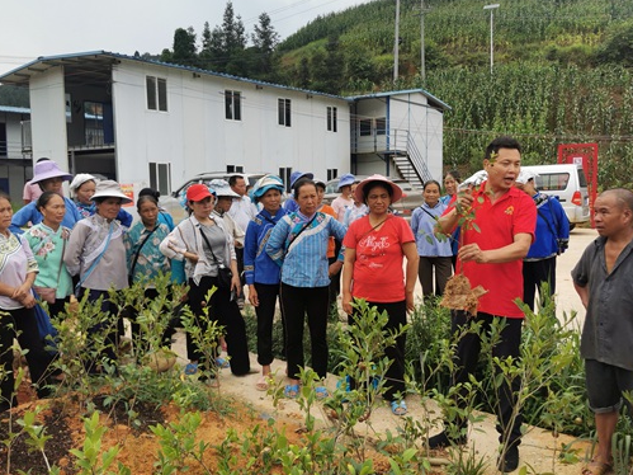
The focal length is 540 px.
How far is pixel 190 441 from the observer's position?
200cm

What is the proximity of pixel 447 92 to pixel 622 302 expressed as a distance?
33.2 meters

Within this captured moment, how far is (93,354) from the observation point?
10.9 feet

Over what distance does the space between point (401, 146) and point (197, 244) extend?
24.4 meters

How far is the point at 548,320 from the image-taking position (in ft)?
7.90

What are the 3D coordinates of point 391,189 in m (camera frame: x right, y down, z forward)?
(0.53, -0.34, 3.80)

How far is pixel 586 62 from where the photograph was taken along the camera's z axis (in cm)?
4280

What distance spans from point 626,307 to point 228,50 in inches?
2282

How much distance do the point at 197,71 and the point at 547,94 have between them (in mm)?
21277

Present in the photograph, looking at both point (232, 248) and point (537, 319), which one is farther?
point (232, 248)

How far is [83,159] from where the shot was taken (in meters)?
21.6

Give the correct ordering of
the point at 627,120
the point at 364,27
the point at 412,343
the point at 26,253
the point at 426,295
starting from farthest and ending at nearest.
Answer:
the point at 364,27 → the point at 627,120 → the point at 426,295 → the point at 412,343 → the point at 26,253

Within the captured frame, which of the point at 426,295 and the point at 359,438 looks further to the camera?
the point at 426,295

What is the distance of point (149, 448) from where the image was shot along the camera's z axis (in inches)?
120

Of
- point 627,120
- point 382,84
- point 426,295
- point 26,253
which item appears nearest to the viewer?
point 26,253

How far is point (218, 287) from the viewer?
4455mm

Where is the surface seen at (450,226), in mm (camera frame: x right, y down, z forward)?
(762, -61, 3034)

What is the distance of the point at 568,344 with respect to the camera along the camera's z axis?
6.71 ft

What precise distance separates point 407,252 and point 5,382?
2909mm

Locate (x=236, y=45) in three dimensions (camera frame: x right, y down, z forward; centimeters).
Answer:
(-906, -2184, 6185)

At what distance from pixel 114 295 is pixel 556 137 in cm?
2897

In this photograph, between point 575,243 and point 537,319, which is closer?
point 537,319

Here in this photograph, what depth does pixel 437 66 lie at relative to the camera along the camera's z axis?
4571 centimetres
